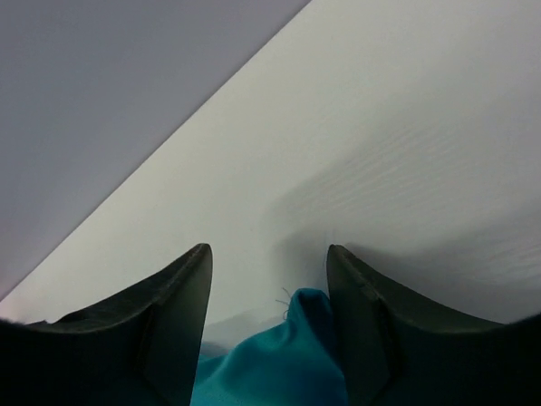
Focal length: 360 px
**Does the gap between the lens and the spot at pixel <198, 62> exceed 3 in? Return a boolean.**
true

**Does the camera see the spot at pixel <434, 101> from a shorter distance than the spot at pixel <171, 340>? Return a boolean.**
false

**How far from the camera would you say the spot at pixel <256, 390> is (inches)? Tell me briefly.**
Maybe 5.8 in.

